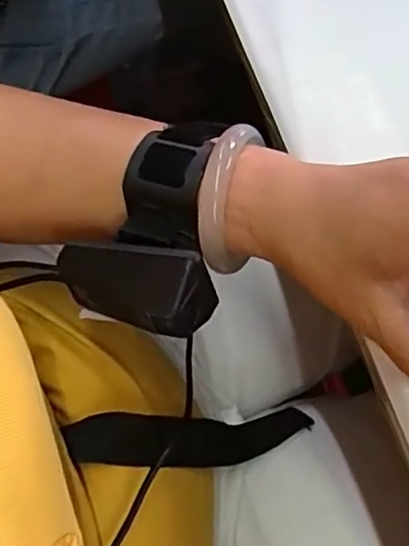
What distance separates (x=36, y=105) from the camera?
0.286 m

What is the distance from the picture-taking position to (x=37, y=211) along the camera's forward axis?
0.282 metres

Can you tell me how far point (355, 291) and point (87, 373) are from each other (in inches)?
7.00

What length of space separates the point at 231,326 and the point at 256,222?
0.193 metres

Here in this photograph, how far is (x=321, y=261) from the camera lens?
0.217 meters

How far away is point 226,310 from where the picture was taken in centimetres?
41.6

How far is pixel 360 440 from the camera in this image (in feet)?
1.552

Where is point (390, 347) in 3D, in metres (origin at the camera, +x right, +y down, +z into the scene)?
(0.072, 0.028, 0.215)

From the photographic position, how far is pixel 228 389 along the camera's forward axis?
426 millimetres

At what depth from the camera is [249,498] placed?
394 millimetres

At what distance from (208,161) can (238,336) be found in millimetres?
200

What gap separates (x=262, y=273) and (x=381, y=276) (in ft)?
0.680

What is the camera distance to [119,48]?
57.8 centimetres

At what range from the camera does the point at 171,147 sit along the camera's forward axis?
0.253 metres

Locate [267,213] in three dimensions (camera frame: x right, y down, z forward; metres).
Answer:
(0.027, -0.025, 0.229)

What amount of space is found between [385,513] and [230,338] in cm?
19.0

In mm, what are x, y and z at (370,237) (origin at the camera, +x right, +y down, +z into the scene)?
(62, -13, 202)

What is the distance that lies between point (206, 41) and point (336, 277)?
444 millimetres
